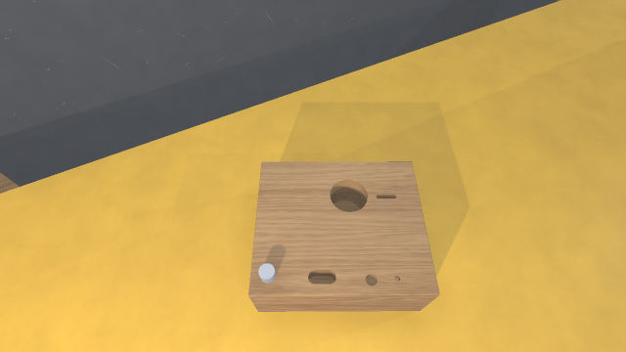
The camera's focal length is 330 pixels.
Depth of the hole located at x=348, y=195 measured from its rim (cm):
4.2
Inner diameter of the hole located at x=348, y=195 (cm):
3.6
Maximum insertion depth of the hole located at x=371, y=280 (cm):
0.5
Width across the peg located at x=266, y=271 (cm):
1.3
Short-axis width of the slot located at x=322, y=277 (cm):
1.1
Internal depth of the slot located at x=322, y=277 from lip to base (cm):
1.6
